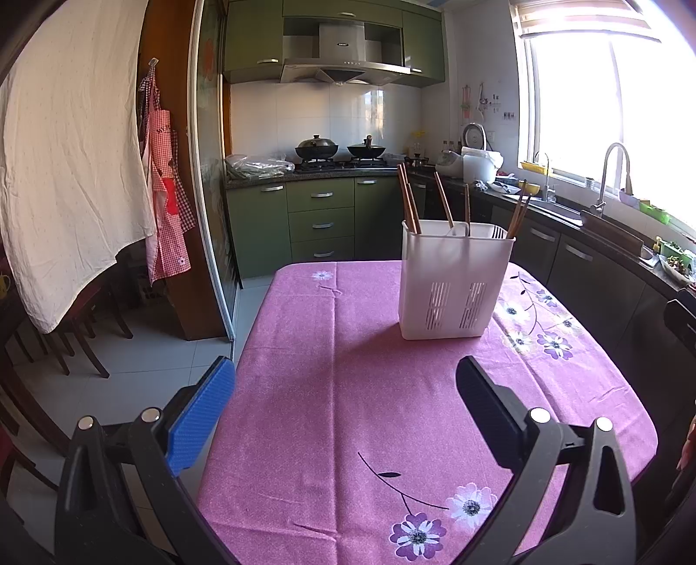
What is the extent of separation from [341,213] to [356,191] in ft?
0.632

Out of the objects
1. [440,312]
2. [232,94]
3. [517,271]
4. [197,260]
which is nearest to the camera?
[440,312]

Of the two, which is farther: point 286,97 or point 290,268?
point 286,97

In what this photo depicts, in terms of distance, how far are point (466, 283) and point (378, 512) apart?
10.91 inches

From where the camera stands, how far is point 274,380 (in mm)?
306

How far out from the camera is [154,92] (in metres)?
0.723

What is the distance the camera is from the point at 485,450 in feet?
0.679

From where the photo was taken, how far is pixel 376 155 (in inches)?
75.65

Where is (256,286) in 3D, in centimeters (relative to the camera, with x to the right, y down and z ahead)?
(-66.7, 1.2, 193.7)

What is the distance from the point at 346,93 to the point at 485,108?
1163 millimetres

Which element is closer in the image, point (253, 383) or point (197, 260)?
point (253, 383)

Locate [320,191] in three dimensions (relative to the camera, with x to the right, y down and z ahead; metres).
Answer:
(-0.164, -0.633, 1.722)

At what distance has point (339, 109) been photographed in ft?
6.334

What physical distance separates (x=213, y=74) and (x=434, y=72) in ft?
5.522

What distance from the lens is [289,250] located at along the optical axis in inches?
73.89

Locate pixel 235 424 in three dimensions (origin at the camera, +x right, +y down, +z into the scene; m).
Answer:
(-0.119, 0.152, 0.245)

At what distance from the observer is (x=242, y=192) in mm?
1581

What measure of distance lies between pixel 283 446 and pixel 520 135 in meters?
1.963

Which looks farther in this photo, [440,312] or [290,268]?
[290,268]

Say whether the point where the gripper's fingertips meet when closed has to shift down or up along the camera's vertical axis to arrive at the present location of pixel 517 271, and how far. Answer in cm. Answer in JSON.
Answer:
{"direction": "up", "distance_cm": 6.8}

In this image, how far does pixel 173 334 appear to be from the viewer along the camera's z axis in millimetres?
1425

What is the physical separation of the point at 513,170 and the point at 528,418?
1.913 metres

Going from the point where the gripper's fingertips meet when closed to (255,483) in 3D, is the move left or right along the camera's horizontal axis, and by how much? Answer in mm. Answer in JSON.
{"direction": "left", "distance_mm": 83}

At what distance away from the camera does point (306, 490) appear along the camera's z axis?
0.186 meters

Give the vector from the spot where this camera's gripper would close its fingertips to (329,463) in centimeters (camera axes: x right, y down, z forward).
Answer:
(-1.5, 13.5, 8.2)

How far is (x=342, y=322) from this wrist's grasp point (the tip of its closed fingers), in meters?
0.280

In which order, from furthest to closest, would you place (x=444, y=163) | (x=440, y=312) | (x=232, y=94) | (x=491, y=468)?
(x=232, y=94) > (x=444, y=163) > (x=440, y=312) > (x=491, y=468)
